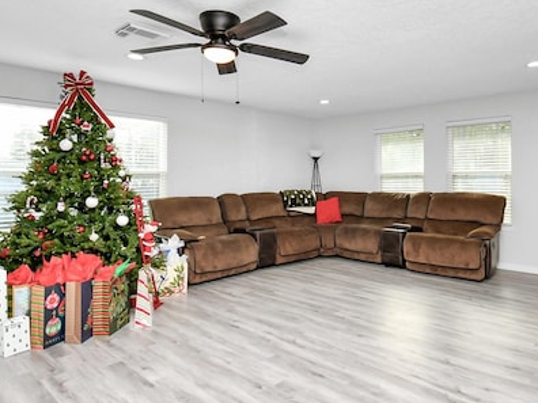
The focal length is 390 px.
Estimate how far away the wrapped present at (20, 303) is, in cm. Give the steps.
Endpoints: (19, 285), (19, 316)
Real size ≈ 21.6 cm
Apparent size = 316 − 285 = 31 px
Depth = focal length × real size ÷ apparent size = 390 × 21.6 ÷ 31 = 271.7 cm
